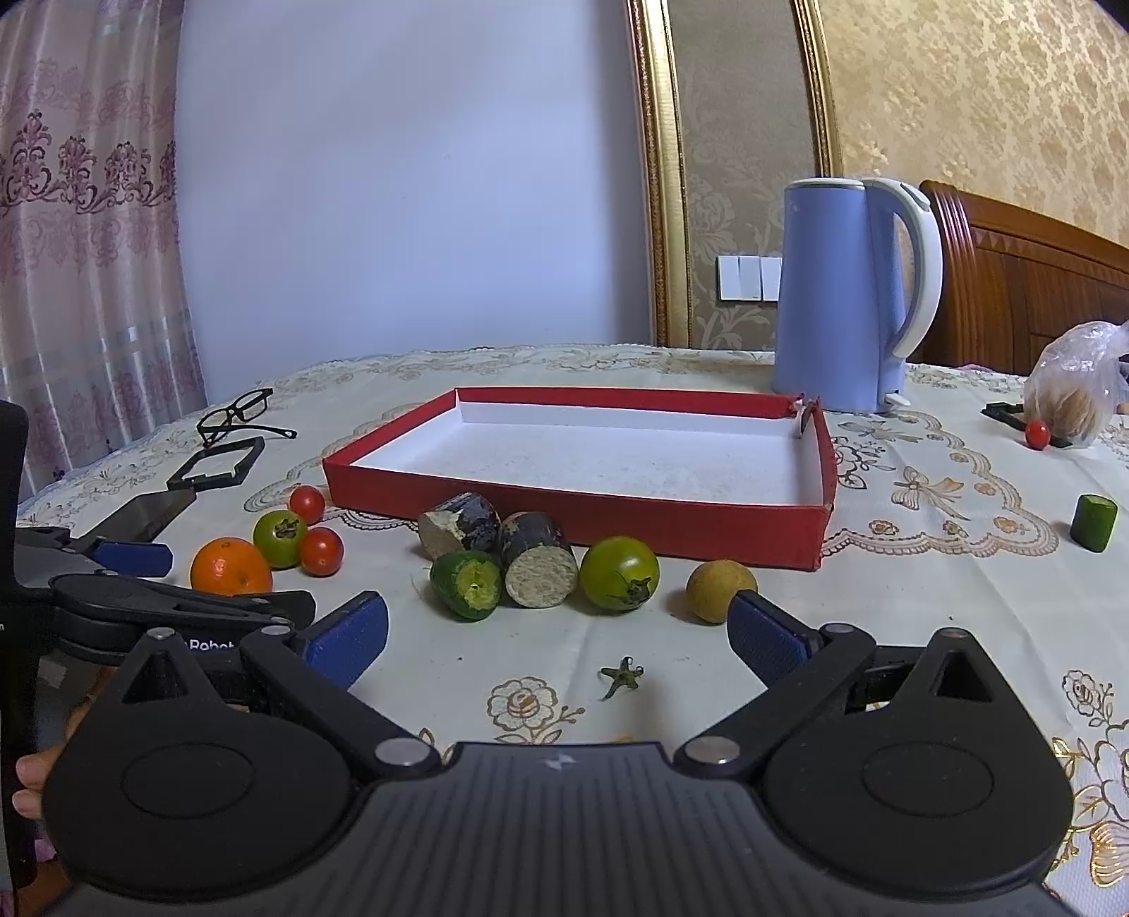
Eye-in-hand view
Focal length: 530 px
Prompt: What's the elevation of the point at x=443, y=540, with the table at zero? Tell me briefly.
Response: Its height is 0.7 inches.

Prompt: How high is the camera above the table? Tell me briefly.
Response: The camera is at 6.0 inches.

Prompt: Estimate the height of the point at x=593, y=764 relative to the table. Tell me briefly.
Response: Its height is 3.9 inches.

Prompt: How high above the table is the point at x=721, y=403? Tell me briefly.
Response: It's 1.1 inches up.

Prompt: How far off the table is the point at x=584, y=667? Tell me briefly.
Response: It's 0.0 inches up.

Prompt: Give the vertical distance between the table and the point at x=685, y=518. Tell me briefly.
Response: Its height is 1.0 inches.

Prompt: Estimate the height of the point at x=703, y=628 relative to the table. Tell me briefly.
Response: It's 0.0 inches up.

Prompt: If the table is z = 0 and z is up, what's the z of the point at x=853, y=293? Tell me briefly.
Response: Its height is 4.6 inches.

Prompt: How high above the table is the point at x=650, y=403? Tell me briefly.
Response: Its height is 0.9 inches.

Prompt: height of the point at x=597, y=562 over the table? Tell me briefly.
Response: Its height is 1.0 inches.

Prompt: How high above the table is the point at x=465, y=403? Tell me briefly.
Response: Its height is 0.7 inches.

